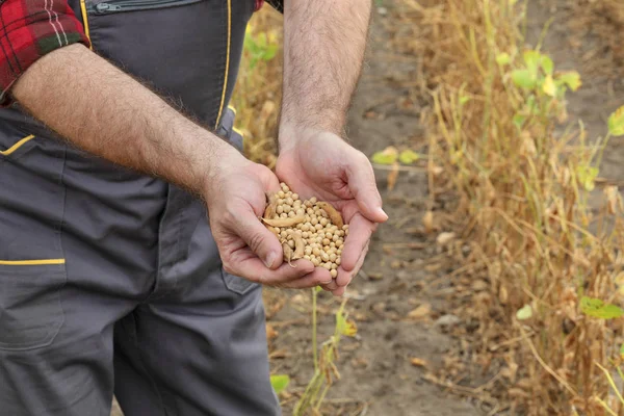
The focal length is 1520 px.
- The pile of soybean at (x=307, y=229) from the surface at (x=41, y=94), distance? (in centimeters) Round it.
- About 30 centimeters.
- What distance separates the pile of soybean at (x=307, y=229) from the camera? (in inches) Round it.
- About 61 inches.
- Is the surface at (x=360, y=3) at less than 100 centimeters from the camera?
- Nope.
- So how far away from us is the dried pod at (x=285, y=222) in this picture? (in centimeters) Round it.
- About 150 centimeters.
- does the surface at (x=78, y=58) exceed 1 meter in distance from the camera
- Yep.
